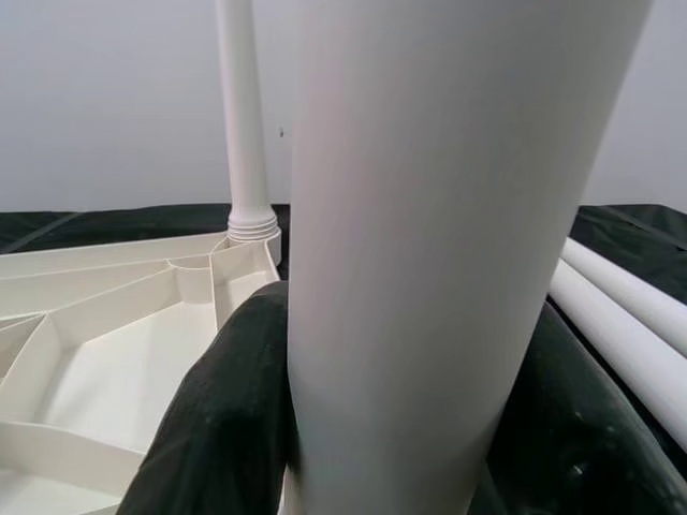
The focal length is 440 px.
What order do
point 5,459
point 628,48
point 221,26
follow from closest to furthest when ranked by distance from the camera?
1. point 628,48
2. point 5,459
3. point 221,26

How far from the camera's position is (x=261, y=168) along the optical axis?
16.54 inches

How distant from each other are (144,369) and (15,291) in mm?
162

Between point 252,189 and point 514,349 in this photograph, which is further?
point 252,189

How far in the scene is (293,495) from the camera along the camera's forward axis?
0.069 metres

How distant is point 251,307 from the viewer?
2.83 inches

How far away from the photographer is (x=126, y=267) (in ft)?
1.296

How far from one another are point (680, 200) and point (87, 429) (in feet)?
2.570

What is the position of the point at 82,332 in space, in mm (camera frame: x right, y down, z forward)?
(-214, 65, 351)

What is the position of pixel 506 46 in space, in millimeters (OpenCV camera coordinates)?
(18, -22, 47)

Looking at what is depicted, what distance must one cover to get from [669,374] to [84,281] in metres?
0.455

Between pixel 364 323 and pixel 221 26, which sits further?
pixel 221 26

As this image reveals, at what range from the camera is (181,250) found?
0.422 metres

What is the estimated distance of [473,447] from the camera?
0.061 metres

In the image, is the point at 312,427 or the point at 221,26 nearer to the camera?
the point at 312,427

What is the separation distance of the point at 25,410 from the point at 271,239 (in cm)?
23.9

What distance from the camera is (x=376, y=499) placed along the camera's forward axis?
6.2 cm

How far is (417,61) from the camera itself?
4.8 centimetres

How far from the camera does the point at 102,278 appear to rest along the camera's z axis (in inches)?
15.44

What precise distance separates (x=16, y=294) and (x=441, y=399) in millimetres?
447

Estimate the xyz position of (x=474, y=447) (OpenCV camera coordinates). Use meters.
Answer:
(0.019, 0.028, 0.061)

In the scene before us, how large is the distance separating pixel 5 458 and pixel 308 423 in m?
0.267

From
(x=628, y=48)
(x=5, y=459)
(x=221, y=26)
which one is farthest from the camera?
(x=221, y=26)
